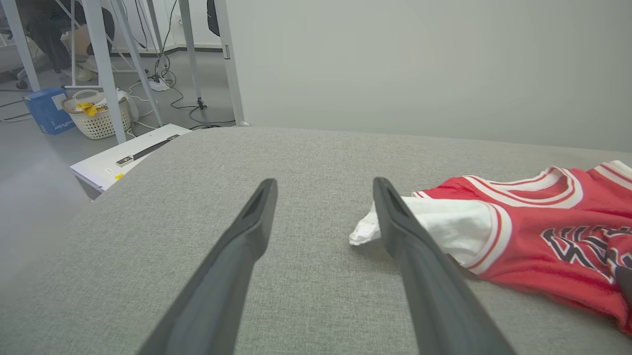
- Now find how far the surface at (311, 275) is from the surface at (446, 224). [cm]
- The distance of the surface at (446, 224) from the surface at (311, 275) is about 12 cm.
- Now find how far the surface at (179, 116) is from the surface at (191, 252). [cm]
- The distance of the surface at (191, 252) from the surface at (179, 116) is about 121 cm.
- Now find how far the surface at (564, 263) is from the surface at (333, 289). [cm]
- The distance of the surface at (333, 289) from the surface at (564, 263) is about 19 cm.
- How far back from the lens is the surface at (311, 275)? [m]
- The surface at (311, 275) is at a depth of 0.19 m.
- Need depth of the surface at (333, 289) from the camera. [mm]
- The range from the camera to the surface at (333, 289) is 186 mm.
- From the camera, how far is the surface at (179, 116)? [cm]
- From the viewpoint of this photo, the surface at (179, 116) is 122 cm away.
